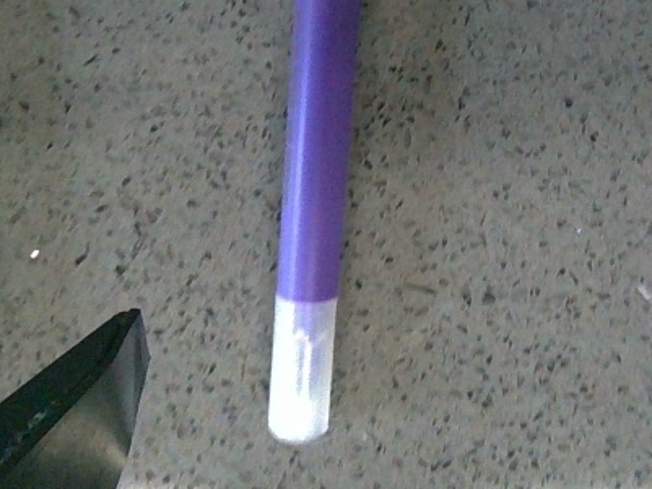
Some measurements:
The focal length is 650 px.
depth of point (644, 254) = 16cm
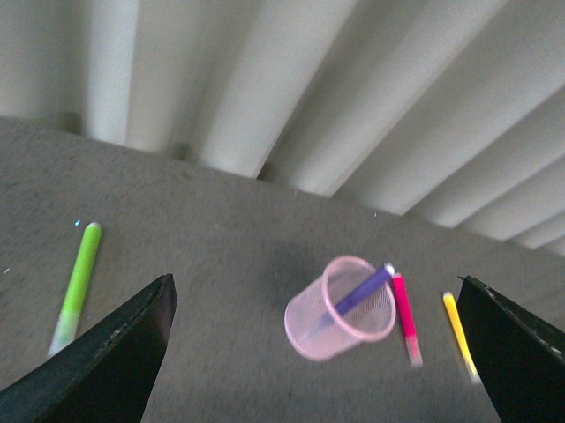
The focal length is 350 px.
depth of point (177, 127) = 46cm
